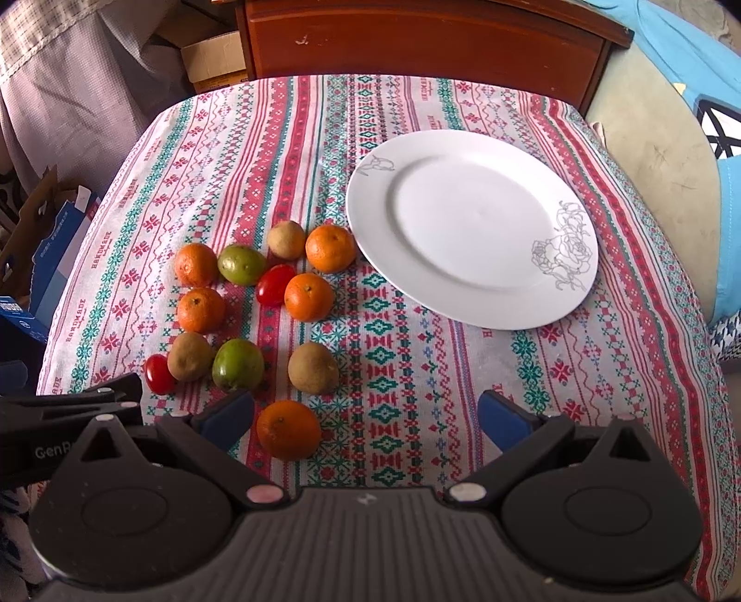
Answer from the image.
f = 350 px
Horizontal move in the image needed to bring the small orange fruit at (330, 245) to the white plate at (459, 218): right.
The small orange fruit at (330, 245) is the target; the vertical direction the wooden headboard at (544, 47) needs to travel in the image is down.
The side of the image the small orange fruit at (330, 245) must move toward to reach the wooden headboard at (544, 47) is the right.
Vertical direction of the white plate at (459, 218) from the wooden headboard at (544, 47) in the frame: down
